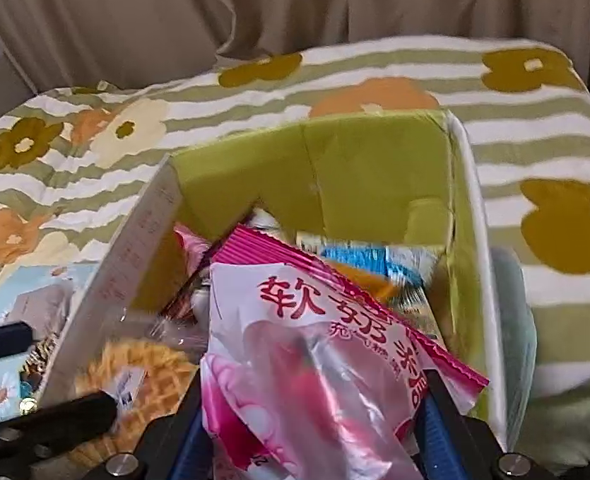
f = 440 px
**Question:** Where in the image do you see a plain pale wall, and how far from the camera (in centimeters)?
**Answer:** I can't find the plain pale wall in this picture.

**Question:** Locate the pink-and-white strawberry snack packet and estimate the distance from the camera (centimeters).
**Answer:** [328, 411], 8.7 centimeters

